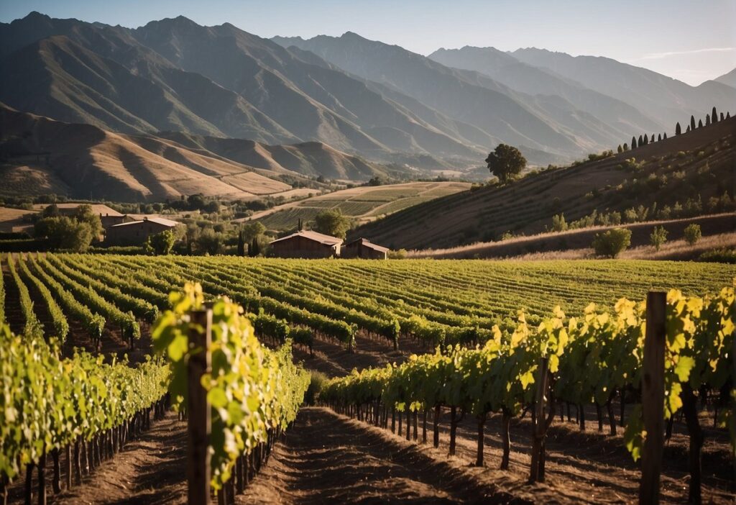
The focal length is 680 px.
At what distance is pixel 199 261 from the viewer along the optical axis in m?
58.3

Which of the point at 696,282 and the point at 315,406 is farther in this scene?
the point at 696,282

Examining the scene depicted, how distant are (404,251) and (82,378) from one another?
68024 mm

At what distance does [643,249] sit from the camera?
2494 inches

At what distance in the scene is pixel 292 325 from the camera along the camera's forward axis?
127 feet

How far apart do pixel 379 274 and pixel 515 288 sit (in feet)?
37.4

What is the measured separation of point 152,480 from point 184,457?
223cm

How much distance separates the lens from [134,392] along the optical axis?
643 inches

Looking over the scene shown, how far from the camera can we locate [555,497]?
28.7ft

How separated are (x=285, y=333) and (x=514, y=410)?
24608 mm

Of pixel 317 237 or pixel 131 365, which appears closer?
pixel 131 365

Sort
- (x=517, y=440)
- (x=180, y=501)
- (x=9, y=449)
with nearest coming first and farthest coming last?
(x=9, y=449)
(x=180, y=501)
(x=517, y=440)

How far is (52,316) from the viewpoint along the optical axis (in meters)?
36.1

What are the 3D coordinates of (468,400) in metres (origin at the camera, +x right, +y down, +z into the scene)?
(1.98, 2.92, 13.50)

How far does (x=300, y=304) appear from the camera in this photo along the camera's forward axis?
4172 centimetres

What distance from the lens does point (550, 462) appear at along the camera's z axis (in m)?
12.6

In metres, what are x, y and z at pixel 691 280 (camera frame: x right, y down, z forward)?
(20.08, 1.72, 42.34)

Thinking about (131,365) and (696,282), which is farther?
(696,282)

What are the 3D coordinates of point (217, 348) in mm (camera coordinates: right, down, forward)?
(-1183, 754, 5367)

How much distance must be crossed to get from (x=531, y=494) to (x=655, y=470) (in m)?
2.51

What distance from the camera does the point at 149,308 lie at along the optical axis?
36906mm

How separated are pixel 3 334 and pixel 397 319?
28.7 m

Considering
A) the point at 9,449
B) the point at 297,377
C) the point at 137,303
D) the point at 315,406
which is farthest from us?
the point at 137,303
